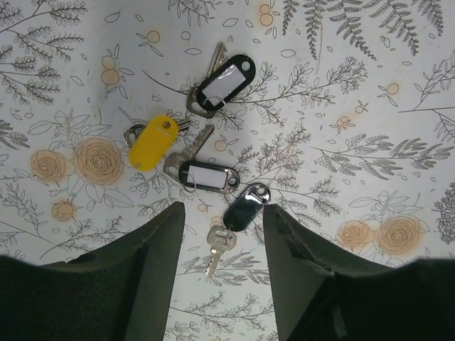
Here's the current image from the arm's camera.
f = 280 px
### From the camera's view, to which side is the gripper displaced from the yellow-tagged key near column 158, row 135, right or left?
Right

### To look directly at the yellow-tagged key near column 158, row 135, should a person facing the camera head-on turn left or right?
Right

